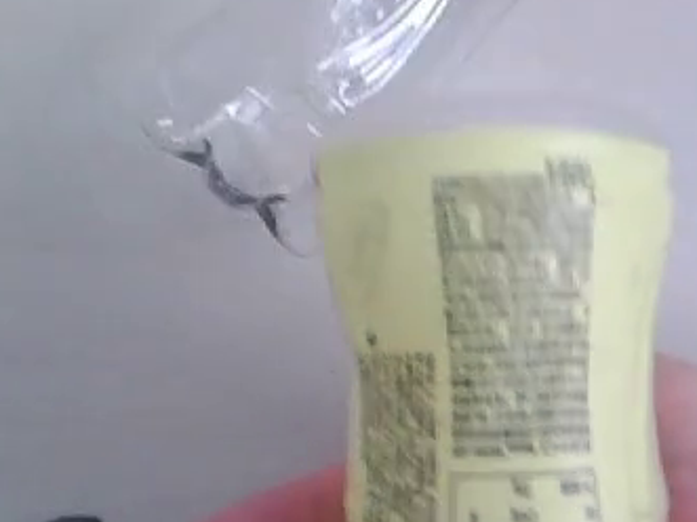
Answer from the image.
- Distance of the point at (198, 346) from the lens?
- 30.5 cm
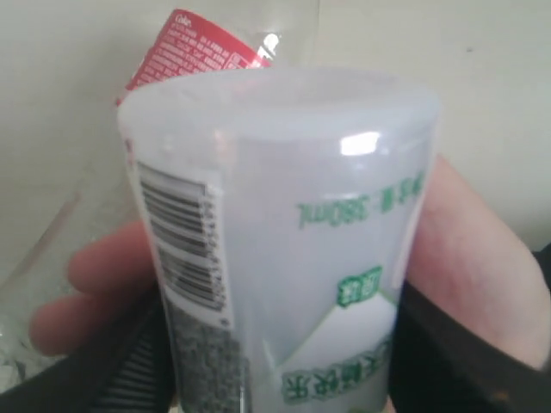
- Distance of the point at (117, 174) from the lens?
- 21.8 cm
